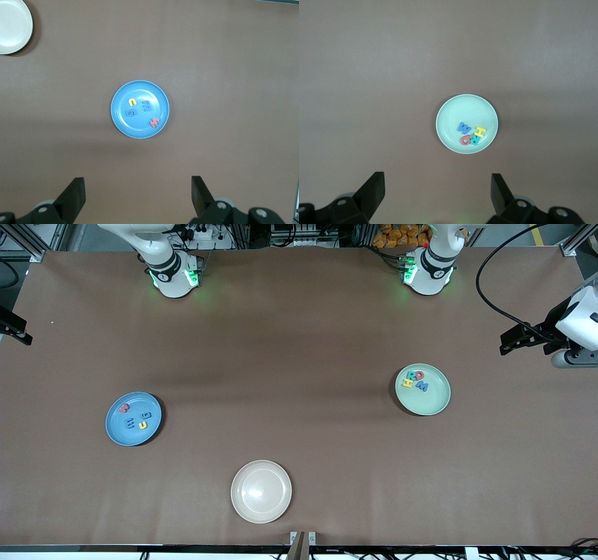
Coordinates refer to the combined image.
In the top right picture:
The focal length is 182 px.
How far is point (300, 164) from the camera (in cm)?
65.5
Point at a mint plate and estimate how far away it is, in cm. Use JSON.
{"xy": [462, 109], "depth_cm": 59.7}
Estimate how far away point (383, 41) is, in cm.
55.8
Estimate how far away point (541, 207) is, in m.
0.67
